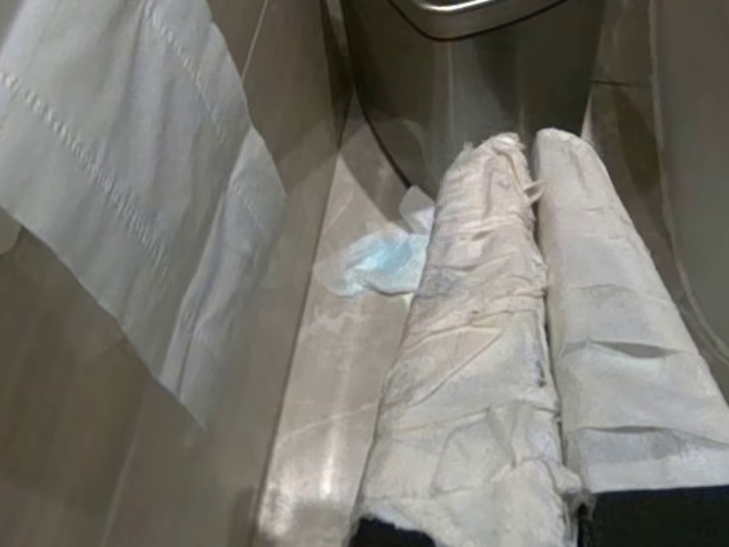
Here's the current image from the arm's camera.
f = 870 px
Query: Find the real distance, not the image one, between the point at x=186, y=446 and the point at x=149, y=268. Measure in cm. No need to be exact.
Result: 35 cm
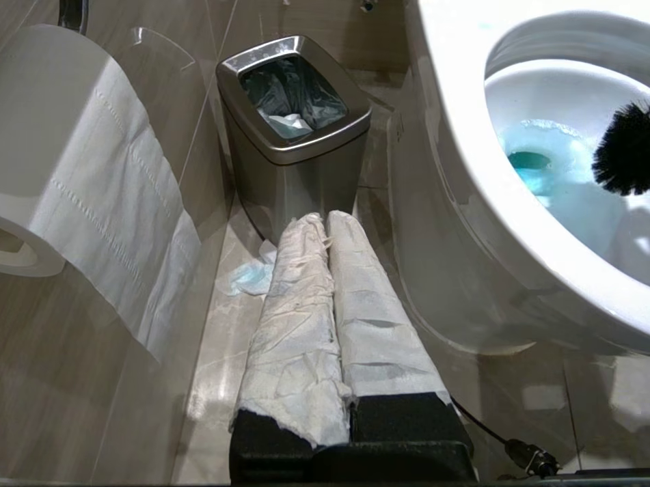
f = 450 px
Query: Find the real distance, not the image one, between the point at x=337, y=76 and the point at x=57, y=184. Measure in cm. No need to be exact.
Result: 58 cm
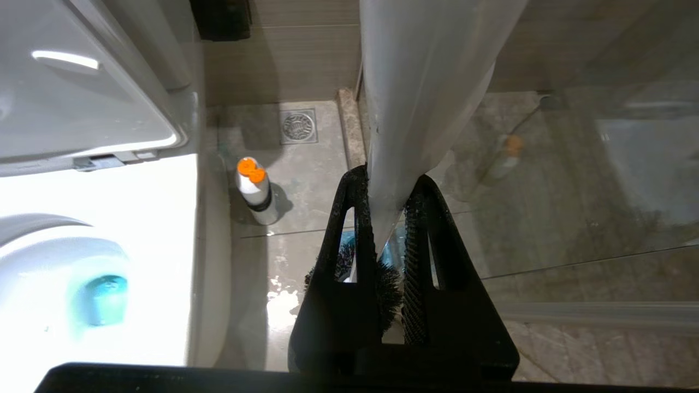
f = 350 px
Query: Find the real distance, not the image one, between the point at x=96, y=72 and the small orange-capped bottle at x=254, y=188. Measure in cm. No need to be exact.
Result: 36 cm
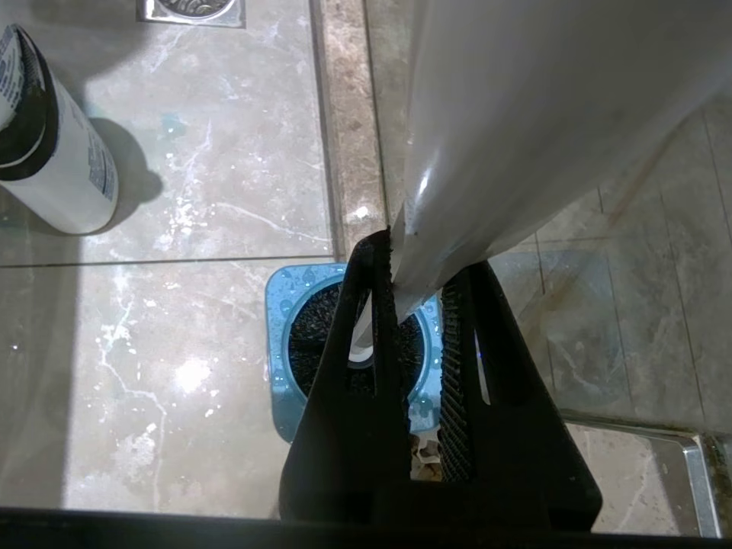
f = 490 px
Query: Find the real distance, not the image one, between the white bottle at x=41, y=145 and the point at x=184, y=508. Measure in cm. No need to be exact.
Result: 29 cm
